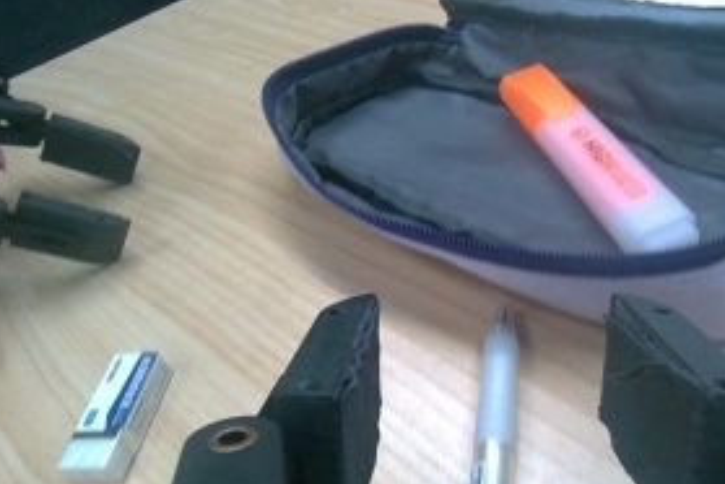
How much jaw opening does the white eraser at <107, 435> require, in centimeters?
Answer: 2.0 centimeters.
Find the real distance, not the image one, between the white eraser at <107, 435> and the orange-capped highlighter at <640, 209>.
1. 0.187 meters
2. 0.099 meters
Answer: 1
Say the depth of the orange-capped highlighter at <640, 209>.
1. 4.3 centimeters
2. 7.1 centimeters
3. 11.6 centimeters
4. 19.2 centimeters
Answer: 4
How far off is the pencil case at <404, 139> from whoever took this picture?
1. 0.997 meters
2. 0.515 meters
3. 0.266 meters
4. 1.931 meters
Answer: 3
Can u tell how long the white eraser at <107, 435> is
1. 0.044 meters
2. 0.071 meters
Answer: 1
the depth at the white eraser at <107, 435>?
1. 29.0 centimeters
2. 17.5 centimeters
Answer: 2
